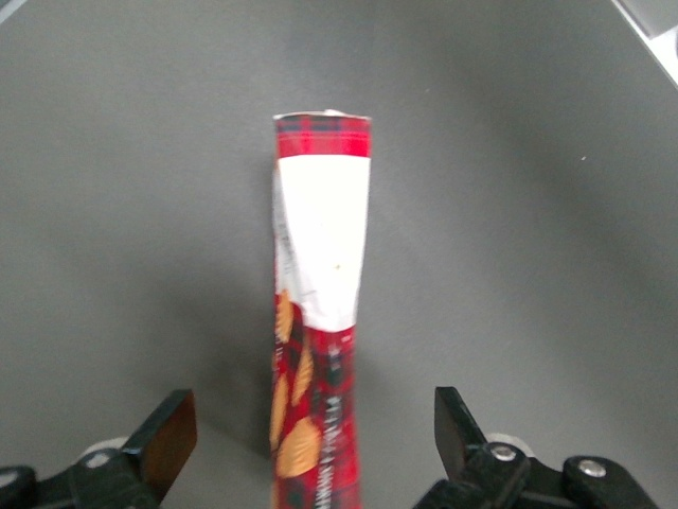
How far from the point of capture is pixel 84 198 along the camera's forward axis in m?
0.259

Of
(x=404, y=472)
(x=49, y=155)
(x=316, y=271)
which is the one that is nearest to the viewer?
(x=316, y=271)

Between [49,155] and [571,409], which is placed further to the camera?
[571,409]

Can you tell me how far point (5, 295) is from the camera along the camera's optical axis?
0.843ft

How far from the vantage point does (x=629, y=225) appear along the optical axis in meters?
0.309

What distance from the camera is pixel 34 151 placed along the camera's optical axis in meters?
0.253

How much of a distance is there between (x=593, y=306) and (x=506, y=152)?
0.135 metres

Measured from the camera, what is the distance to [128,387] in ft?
0.887

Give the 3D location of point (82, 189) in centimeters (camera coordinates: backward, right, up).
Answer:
(-25.8, -16.4, 4.5)

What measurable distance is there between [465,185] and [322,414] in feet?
0.623

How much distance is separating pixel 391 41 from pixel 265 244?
6.34 inches

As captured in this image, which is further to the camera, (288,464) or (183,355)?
(183,355)

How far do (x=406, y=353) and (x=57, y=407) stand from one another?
0.769ft

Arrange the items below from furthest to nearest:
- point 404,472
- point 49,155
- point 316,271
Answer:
point 404,472
point 49,155
point 316,271

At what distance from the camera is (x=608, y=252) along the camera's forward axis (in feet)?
1.012

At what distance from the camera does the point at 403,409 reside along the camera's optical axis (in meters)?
0.296

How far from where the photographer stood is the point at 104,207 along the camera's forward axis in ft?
0.855

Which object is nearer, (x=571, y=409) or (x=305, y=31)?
(x=305, y=31)

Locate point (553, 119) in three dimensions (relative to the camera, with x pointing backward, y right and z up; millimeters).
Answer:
(-295, 153, 102)

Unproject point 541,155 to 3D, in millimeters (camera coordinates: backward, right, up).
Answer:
(-296, 145, 76)

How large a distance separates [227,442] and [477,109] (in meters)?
0.289

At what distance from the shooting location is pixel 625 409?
12.56 inches

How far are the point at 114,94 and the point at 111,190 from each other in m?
0.060
